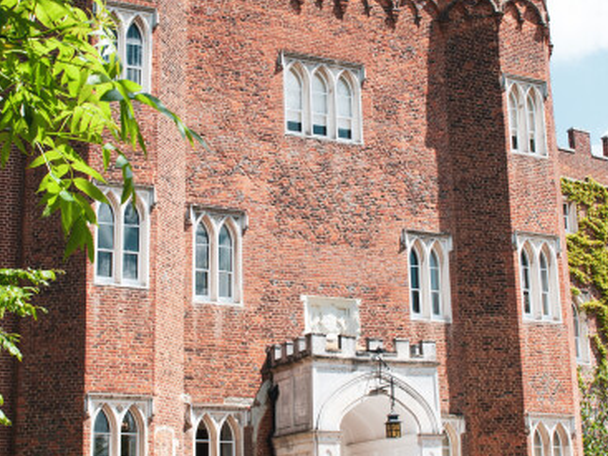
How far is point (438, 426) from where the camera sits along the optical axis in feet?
67.7

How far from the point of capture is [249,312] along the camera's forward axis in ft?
69.0

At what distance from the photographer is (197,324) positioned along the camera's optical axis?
2050cm

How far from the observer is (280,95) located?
22.5 m

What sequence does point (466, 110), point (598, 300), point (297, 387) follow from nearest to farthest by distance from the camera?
point (297, 387) → point (466, 110) → point (598, 300)

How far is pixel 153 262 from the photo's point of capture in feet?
63.7

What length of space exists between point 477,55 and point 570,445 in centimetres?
842

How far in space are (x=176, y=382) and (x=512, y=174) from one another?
8.60m

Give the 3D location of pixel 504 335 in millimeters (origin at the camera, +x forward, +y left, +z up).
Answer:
(22635, -4045, -2173)

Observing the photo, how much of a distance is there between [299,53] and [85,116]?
62.4 feet

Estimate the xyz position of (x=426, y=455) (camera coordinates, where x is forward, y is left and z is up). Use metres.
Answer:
(20.34, -2.22, -4.12)

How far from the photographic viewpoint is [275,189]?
2189 cm

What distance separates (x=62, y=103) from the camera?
4320 mm

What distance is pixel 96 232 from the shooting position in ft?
62.7

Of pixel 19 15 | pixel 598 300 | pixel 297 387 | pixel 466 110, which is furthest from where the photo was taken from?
pixel 598 300

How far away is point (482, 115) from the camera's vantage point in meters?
23.9

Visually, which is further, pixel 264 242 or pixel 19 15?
pixel 264 242

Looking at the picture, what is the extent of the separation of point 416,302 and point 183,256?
17.4 feet

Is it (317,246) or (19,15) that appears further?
(317,246)

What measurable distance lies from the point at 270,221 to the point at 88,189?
1764cm

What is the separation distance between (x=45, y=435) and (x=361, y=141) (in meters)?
8.92

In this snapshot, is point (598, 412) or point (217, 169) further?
point (598, 412)

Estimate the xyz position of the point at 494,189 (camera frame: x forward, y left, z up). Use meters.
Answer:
(23.49, -4.00, 0.81)
